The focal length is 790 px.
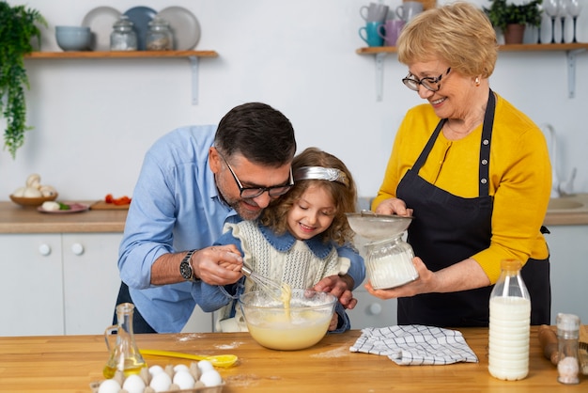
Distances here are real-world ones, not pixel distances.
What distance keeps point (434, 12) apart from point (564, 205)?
2.19 metres

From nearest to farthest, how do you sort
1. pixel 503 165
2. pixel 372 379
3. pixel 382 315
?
pixel 372 379 < pixel 503 165 < pixel 382 315

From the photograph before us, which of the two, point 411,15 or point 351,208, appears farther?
point 411,15

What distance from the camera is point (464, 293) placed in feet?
7.68

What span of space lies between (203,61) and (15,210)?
1.19 meters

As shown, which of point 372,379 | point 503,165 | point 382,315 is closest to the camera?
point 372,379

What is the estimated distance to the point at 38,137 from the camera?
4.08 meters

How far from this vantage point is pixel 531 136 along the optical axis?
82.5 inches

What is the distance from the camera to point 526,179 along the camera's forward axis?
2068 mm

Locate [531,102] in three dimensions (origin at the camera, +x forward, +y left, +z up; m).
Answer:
(4.14, -1.25, 0.50)

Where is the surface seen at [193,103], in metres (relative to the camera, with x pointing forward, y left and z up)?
(4.08, 0.52, 0.48)

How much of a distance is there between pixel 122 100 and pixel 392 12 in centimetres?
146

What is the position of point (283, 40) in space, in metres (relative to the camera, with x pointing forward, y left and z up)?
(4.07, 0.06, 0.80)

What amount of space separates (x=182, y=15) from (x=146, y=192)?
1.94 m

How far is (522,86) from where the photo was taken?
412cm

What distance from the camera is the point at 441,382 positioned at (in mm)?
1729

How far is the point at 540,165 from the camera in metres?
2.06

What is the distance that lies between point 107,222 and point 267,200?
61.5 inches

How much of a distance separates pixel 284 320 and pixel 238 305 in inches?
16.0

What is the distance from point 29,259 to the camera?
3.56 meters

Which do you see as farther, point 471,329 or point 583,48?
point 583,48

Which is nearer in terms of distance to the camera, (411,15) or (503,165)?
(503,165)

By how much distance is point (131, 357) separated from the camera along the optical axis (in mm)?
1696
